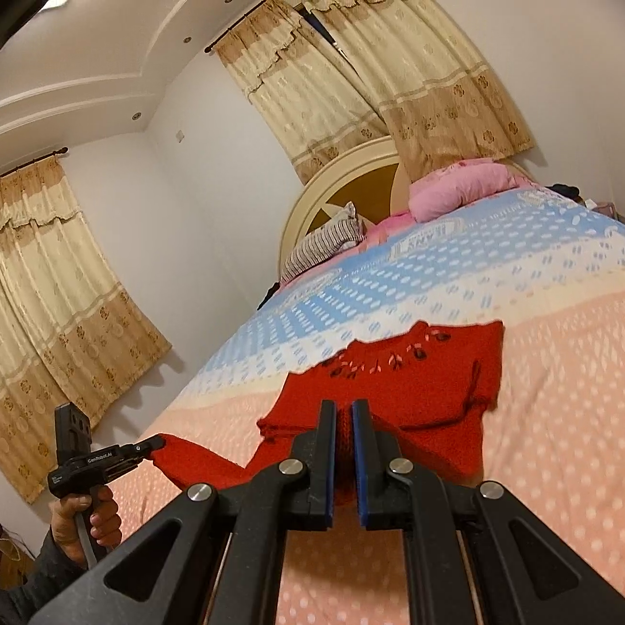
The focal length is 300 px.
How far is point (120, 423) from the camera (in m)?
1.44
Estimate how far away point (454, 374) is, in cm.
36.3
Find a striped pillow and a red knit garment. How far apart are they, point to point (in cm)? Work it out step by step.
Striped pillow: pixel (343, 229), depth ≈ 171.1 cm
Red knit garment: pixel (429, 382), depth ≈ 38.3 cm
Gap across the image ≈ 68.4 cm
Depth gap = 171.1 - 38.3 = 132.8 cm
Total distance = √(gap across the image² + depth gap²) = √(68.4² + 132.8²) = 149.4 cm
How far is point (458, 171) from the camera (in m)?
1.25
